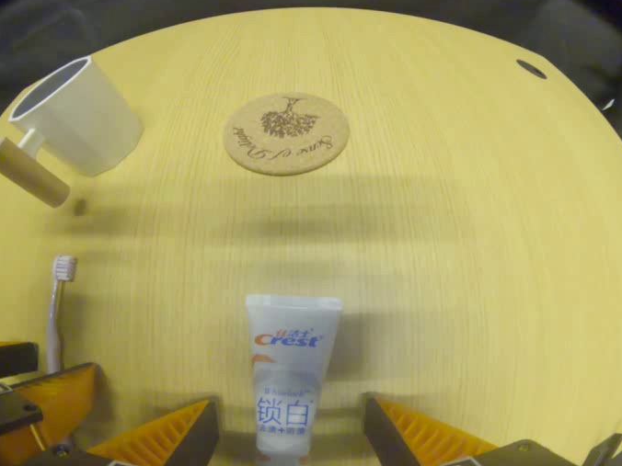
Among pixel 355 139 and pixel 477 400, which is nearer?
pixel 477 400

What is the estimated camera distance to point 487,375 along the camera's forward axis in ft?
0.45

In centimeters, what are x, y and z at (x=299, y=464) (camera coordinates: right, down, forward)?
(-0.4, 13.2, 10.5)

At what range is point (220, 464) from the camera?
0.382 ft

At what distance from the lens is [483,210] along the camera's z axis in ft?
0.60

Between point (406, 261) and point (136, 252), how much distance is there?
0.17 metres

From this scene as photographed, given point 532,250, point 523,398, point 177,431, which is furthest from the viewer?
point 532,250

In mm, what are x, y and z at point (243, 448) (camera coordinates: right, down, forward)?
(-38, 138, 122)

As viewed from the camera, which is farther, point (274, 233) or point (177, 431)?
point (274, 233)

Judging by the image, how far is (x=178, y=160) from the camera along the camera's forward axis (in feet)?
0.66

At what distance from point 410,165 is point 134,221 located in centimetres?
19.7

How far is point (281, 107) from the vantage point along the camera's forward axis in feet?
0.71

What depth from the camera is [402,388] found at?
0.14 meters

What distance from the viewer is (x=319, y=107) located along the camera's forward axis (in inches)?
8.50

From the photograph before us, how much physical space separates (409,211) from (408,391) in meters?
0.12

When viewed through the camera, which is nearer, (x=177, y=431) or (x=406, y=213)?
(x=177, y=431)

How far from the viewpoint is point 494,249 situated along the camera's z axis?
171 millimetres

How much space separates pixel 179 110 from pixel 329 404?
0.918ft

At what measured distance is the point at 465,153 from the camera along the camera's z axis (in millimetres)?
203

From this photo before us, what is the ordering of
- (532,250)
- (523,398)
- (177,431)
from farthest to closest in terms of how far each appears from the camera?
(532,250)
(523,398)
(177,431)

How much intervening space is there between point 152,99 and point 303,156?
18.3cm

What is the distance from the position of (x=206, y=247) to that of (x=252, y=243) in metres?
0.03

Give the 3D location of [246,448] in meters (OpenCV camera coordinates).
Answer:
(-0.036, 0.138, 0.122)
